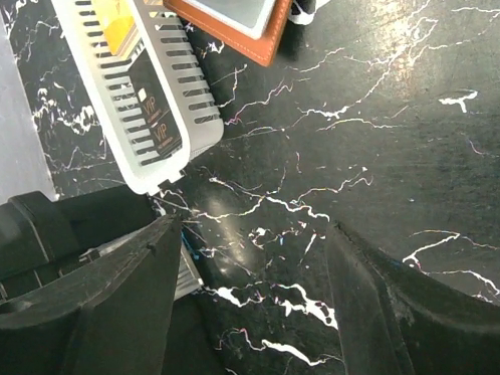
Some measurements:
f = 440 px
To line up with the white basket at 133,150, the gripper should sidestep left.
Which way the brown leather cover at 257,49 moves to reach the white basket at 133,150, left or right in the image: left.
the on-screen vertical direction for getting the brown leather cover at 257,49 to the white basket at 133,150 is down
